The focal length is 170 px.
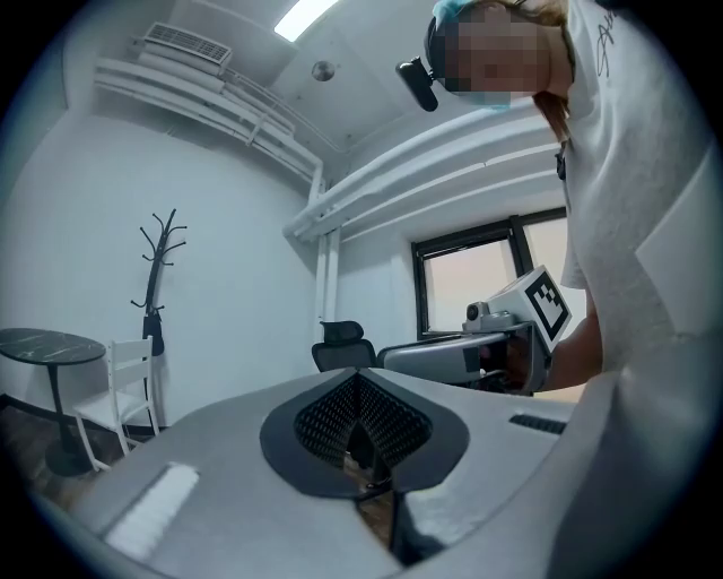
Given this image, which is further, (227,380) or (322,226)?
(322,226)

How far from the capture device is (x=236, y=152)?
4.566 ft

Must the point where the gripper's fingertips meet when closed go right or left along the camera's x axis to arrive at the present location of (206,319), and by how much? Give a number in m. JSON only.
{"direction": "left", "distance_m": 1.258}

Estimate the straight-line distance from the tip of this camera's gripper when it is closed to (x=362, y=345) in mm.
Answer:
1149

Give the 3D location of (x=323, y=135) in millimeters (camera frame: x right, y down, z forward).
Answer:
(-418, -1775, 1641)

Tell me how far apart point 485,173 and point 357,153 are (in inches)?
64.35

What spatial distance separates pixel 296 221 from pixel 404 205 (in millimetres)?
1069

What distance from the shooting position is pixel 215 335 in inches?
45.11

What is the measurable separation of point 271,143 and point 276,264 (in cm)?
133.9

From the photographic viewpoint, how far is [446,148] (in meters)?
0.922

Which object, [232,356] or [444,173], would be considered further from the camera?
[232,356]

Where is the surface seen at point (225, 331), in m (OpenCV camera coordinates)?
(-1.140, 0.415, 1.216)

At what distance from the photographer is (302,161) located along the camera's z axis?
1.685 m

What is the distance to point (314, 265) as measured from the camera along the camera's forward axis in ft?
6.866

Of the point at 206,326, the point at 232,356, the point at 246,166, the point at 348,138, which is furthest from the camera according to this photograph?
the point at 348,138

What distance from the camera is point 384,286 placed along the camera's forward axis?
4.840ft

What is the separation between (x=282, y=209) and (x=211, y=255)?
0.967m

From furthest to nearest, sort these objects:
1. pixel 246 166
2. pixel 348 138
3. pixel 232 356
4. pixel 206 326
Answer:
pixel 348 138
pixel 246 166
pixel 232 356
pixel 206 326

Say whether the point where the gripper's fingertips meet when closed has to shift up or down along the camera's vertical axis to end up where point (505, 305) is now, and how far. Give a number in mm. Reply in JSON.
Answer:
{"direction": "up", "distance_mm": 33}

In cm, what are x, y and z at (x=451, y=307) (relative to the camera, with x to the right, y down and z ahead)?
(80.9, 20.6, 137.9)

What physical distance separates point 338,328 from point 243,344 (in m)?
0.935

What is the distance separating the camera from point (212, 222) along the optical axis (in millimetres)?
1224

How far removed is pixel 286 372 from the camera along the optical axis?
157.0 centimetres

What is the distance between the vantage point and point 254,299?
146.9cm

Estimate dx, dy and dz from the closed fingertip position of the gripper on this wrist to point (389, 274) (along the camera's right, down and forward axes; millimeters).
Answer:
(256, -134, 1353)

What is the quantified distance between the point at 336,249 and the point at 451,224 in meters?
1.099

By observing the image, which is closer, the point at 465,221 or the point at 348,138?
the point at 465,221
